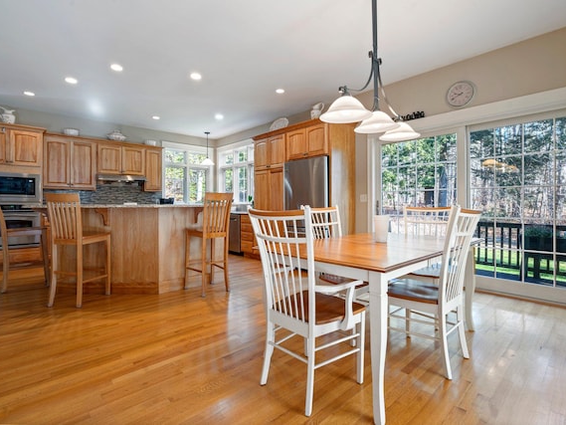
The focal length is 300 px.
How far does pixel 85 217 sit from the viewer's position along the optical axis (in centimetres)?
341

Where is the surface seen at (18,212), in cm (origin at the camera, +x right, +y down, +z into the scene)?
(-418, 0, 476)

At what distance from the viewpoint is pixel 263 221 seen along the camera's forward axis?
150cm

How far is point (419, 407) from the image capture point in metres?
1.43

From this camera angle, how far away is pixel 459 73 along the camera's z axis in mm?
3324

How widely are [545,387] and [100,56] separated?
4.68 m

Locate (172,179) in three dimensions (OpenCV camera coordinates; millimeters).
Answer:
(-2576, -769, 6958)

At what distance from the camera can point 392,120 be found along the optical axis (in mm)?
2063

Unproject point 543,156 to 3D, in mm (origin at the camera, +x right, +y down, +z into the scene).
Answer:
(2636, -564, 2926)

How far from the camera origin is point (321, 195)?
413 cm

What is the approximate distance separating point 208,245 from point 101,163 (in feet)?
11.5

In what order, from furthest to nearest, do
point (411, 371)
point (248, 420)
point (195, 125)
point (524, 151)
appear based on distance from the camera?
1. point (195, 125)
2. point (524, 151)
3. point (411, 371)
4. point (248, 420)

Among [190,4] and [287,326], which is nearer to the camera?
[287,326]

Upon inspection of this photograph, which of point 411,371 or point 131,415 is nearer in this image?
point 131,415

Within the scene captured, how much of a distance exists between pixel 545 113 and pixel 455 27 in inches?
50.2

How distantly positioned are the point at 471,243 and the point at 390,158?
2265 millimetres

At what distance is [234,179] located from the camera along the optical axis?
7.13m

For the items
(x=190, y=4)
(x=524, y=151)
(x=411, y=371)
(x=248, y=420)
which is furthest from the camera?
(x=524, y=151)

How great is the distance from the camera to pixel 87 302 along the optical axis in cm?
305

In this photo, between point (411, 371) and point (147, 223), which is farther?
point (147, 223)

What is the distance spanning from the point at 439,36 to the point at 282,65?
5.46ft

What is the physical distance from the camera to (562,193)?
2809mm

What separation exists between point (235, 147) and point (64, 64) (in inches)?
145
